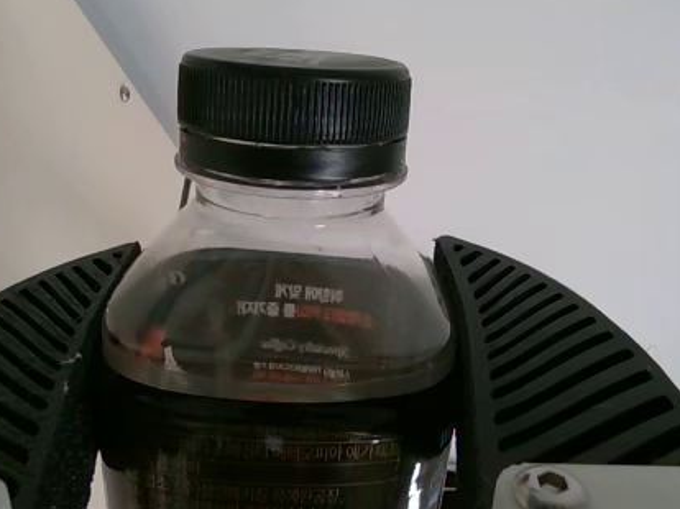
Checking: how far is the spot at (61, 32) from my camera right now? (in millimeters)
519 millimeters

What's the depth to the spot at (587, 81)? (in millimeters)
624 millimeters

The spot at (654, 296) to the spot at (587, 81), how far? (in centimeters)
56.2 centimeters

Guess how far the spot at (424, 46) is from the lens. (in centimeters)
59.3 centimeters

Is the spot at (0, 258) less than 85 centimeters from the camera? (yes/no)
Yes

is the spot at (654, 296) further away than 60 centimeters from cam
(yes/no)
Yes

